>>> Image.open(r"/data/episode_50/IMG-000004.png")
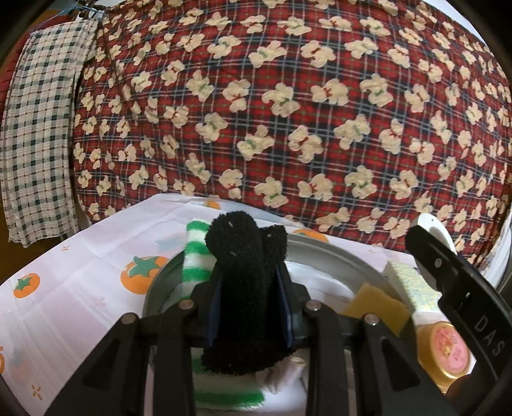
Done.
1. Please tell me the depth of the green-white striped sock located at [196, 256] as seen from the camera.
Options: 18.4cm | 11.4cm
18.4cm
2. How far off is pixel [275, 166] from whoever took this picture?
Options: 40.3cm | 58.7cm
40.3cm
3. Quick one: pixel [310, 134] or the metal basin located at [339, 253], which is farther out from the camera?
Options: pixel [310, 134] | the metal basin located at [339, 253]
pixel [310, 134]
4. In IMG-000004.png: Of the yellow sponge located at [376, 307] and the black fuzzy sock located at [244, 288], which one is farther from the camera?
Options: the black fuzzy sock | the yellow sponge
the yellow sponge
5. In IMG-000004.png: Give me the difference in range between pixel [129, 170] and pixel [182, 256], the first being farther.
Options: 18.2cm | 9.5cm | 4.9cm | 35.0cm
35.0cm
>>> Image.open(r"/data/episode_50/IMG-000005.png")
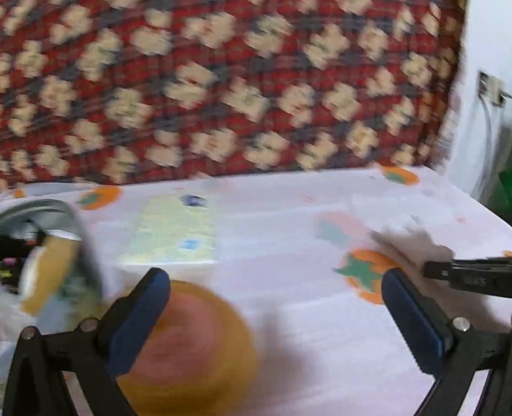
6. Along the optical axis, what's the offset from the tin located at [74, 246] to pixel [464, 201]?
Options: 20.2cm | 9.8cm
20.2cm
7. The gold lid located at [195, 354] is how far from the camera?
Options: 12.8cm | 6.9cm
12.8cm
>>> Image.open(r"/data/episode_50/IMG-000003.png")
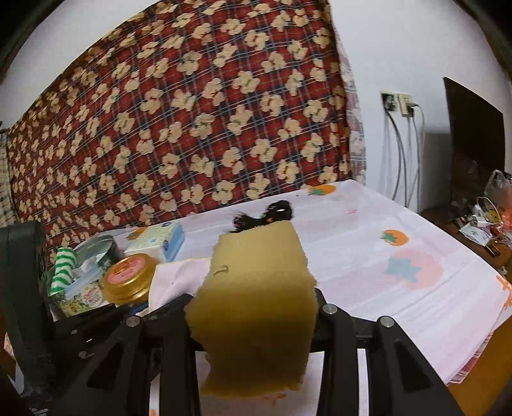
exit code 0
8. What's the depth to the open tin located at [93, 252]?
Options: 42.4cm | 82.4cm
42.4cm
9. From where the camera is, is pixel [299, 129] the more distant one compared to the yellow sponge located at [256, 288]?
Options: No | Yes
Yes
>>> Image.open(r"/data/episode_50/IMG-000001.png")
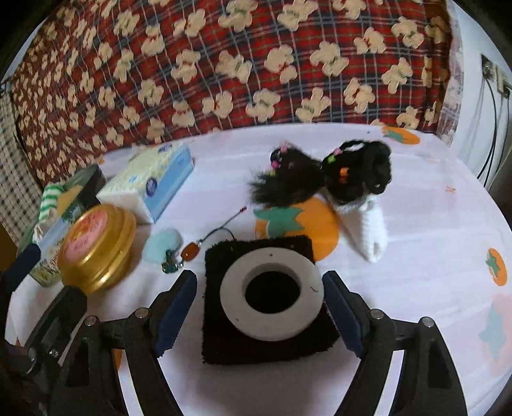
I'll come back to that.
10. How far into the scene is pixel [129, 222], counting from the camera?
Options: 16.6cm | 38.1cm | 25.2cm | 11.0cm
16.6cm
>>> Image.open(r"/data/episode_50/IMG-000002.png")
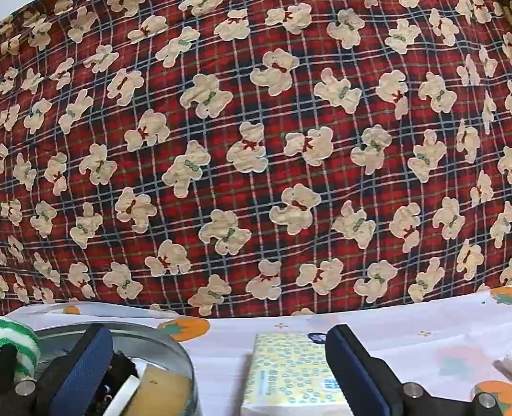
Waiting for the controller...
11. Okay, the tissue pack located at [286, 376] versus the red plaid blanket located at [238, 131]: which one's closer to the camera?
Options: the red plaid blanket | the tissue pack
the tissue pack
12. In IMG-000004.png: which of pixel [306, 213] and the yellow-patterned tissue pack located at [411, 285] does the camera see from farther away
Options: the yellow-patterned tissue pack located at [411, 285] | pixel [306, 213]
pixel [306, 213]
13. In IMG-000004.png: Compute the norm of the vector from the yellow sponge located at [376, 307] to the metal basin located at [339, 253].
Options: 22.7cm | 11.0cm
11.0cm
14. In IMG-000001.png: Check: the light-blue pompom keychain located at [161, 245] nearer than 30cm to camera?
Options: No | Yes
Yes
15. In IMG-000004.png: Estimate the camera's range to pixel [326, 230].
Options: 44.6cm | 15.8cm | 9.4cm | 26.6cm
44.6cm
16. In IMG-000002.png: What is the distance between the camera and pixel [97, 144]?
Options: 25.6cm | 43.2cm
43.2cm
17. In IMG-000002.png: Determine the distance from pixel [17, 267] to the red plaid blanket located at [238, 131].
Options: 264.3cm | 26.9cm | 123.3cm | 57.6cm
57.6cm
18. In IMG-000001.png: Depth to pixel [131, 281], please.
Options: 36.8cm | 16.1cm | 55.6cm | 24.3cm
16.1cm
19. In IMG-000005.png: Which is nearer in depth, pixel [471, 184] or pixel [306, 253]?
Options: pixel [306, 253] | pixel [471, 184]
pixel [306, 253]
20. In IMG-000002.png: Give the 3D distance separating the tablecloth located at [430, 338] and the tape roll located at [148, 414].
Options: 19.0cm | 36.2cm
36.2cm
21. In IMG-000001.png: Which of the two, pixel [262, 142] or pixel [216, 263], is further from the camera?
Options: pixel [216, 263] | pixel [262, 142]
pixel [262, 142]
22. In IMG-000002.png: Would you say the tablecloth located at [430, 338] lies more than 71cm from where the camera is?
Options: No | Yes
No
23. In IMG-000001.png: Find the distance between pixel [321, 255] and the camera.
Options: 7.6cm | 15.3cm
15.3cm
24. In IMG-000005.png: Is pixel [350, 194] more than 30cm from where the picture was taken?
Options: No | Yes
Yes
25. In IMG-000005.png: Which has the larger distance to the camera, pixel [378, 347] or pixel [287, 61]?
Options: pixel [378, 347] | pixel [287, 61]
pixel [287, 61]
